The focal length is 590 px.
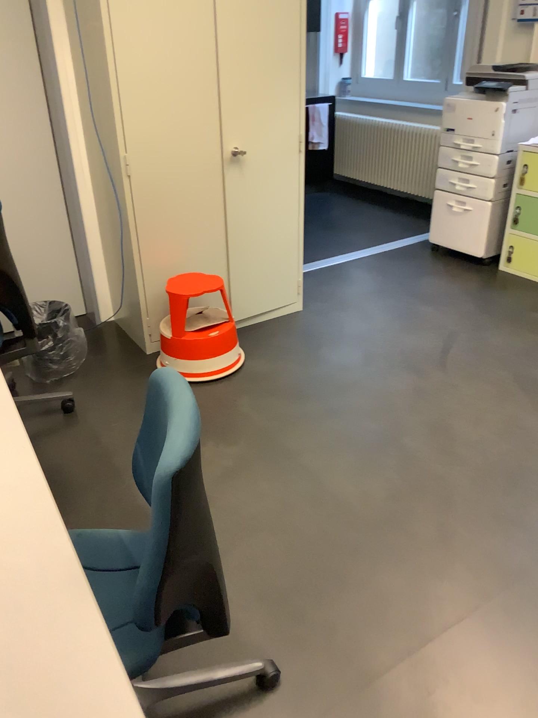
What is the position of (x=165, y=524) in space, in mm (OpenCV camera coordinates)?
(-161, 272, 933)

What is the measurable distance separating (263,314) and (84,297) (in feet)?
3.50

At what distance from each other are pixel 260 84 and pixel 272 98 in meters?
0.09

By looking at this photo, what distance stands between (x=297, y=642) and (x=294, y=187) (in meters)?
2.34

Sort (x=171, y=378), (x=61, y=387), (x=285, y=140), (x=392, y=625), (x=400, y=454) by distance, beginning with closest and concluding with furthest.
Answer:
(x=171, y=378) → (x=392, y=625) → (x=400, y=454) → (x=61, y=387) → (x=285, y=140)

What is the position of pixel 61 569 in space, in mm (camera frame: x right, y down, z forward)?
(-322, 340, 927)

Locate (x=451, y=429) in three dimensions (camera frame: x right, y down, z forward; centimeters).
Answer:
(76, 32, 246)

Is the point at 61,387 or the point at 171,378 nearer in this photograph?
the point at 171,378

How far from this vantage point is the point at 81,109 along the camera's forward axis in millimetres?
2678

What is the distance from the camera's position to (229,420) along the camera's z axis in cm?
256

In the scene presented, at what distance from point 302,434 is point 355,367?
0.62 m

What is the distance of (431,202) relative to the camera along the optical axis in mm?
4297

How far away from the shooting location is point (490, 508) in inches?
80.7

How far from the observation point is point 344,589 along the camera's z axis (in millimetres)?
1761

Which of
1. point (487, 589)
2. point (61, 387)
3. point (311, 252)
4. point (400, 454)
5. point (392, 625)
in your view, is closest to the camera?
point (392, 625)

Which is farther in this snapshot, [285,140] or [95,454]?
[285,140]

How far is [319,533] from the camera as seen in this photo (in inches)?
77.4

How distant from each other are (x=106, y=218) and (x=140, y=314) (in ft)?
1.66

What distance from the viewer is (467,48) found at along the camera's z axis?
3.98m

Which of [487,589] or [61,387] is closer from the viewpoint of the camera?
[487,589]

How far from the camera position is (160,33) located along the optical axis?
2.51m

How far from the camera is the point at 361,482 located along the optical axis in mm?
2186

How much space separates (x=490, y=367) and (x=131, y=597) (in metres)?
2.31
